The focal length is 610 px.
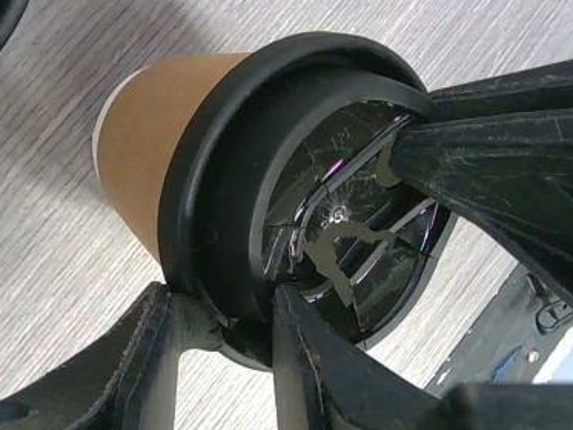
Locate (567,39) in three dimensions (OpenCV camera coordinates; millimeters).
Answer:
(161, -101, 360)

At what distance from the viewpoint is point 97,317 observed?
0.23m

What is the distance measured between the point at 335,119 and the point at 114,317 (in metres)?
0.14

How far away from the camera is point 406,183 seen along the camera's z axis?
157 millimetres

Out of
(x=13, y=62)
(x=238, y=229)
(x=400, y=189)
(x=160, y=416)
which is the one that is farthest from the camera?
(x=13, y=62)

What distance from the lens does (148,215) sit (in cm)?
14.7

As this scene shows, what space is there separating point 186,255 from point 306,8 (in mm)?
147

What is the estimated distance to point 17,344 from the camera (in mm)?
212

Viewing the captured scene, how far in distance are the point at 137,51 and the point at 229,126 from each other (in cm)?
9.0

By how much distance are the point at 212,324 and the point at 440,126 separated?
7.1cm

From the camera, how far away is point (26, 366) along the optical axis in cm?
21.7

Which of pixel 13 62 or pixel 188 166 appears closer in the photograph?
pixel 188 166

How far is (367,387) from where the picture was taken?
0.273 ft

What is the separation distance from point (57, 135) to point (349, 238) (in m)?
0.11

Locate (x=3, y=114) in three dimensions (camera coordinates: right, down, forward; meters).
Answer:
(-0.091, -0.032, 0.186)

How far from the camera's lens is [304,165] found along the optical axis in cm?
13.9

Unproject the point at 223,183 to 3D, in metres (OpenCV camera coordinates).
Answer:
(-0.014, -0.007, 0.132)

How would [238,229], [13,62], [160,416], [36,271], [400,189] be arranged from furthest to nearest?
[36,271], [13,62], [400,189], [238,229], [160,416]

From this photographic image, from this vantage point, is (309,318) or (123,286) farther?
(123,286)

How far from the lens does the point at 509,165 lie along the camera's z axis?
132 millimetres

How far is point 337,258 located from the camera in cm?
15.3

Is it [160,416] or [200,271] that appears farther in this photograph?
[200,271]

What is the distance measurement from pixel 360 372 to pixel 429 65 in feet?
0.77
